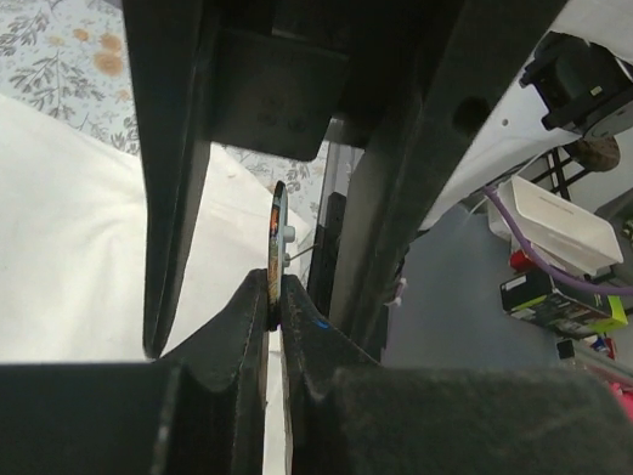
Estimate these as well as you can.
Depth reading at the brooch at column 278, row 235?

127 mm

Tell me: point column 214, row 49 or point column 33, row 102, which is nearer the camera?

point column 214, row 49

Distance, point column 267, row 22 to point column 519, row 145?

371 mm

